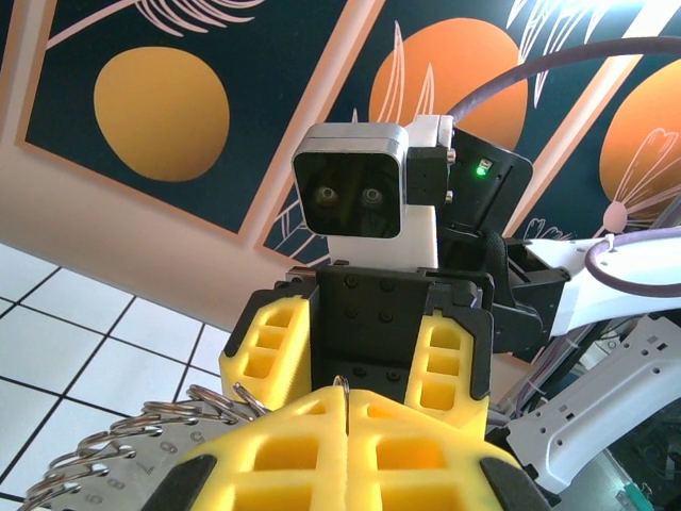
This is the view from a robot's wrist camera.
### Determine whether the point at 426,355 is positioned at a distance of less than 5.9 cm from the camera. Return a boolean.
False

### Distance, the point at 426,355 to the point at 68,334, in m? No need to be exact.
About 0.47 m.

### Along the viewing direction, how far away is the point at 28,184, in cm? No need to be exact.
About 59 cm.

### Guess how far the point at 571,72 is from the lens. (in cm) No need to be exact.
About 58 cm.

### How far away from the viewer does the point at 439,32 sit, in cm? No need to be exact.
About 55 cm.

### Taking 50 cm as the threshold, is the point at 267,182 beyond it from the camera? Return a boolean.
True

